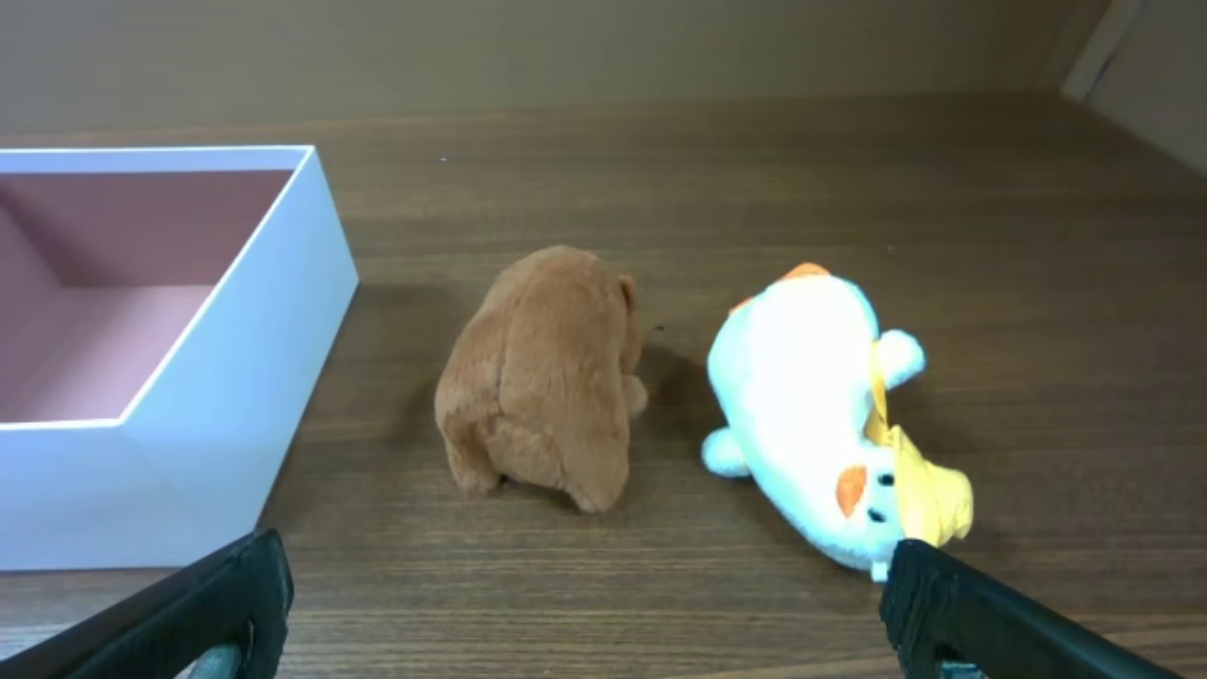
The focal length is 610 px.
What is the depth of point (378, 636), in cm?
22.5
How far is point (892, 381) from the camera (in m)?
0.257
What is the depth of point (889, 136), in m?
0.532
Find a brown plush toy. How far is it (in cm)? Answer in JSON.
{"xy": [538, 393], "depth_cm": 22.6}
